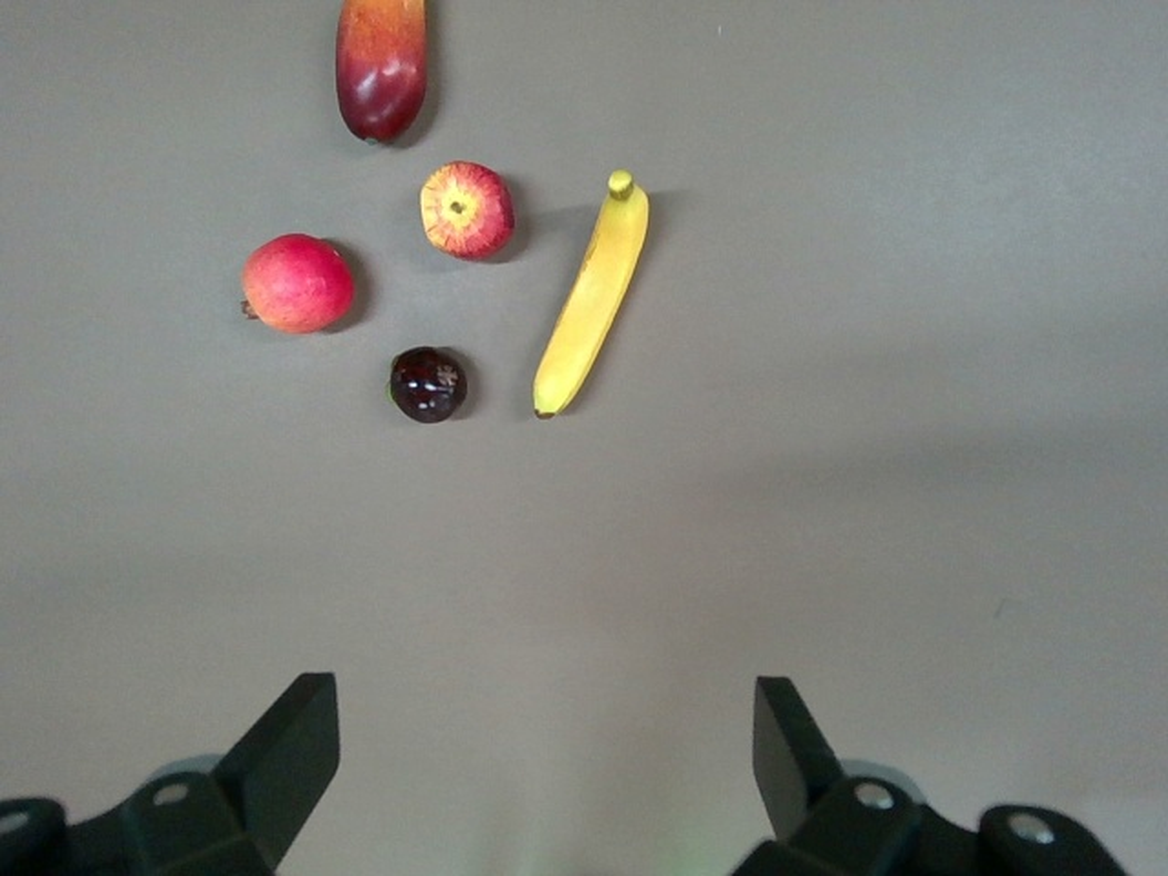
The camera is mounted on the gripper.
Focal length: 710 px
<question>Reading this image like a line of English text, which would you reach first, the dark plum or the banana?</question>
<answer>The dark plum</answer>
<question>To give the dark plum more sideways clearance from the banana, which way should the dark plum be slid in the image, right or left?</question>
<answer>Left</answer>
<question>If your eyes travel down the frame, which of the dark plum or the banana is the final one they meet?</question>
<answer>The dark plum</answer>
